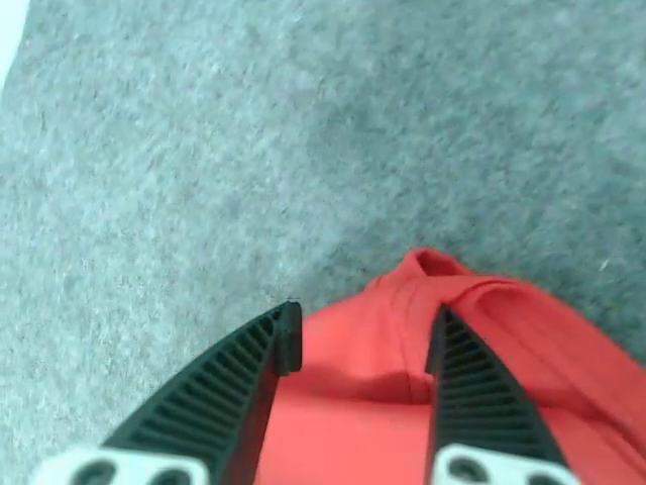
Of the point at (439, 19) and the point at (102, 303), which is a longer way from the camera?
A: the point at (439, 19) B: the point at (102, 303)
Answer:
B
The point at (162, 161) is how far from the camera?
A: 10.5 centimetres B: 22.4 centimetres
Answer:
B
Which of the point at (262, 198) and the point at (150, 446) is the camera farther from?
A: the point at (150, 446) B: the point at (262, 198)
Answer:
B
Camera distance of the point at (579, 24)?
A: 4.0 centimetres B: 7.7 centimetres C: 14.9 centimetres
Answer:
C
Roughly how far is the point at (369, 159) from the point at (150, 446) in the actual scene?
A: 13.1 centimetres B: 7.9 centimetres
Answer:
A
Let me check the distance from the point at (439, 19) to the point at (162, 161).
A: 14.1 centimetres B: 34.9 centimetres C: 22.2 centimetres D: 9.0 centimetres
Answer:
A
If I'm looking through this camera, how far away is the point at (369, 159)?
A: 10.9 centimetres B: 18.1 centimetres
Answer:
B
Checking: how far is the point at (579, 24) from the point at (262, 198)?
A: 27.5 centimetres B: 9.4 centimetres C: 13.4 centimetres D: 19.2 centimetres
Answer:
C
